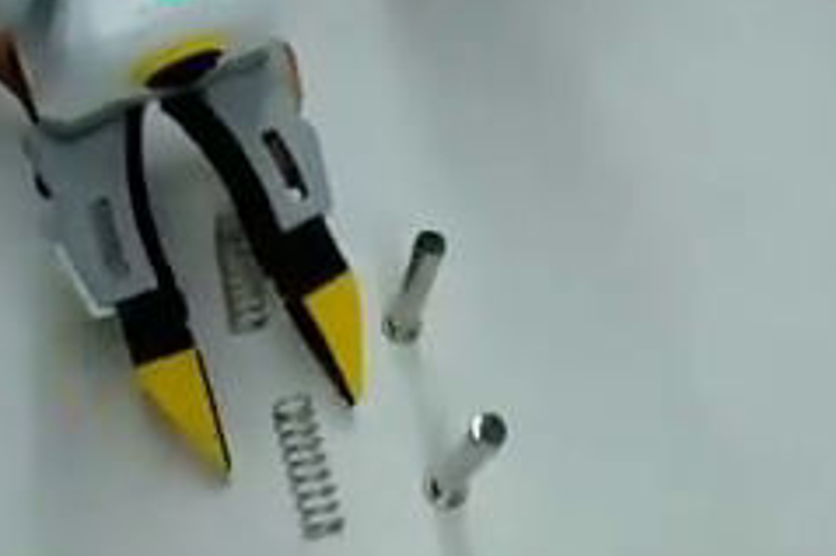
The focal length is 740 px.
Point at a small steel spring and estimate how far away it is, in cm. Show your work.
Pixel: (299, 428)
Endpoints: (289, 396), (325, 535)
Size in the image = sqrt((325 - 289)^2 + (535 - 396)^2) = 144 px
Actual size: about 5.6 cm
Depth = focal length * actual size / size in the image = 740 * 5.6 / 144 = 28.8 cm
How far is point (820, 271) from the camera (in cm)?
36.8
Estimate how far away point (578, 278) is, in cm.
33.4
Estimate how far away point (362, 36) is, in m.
0.392
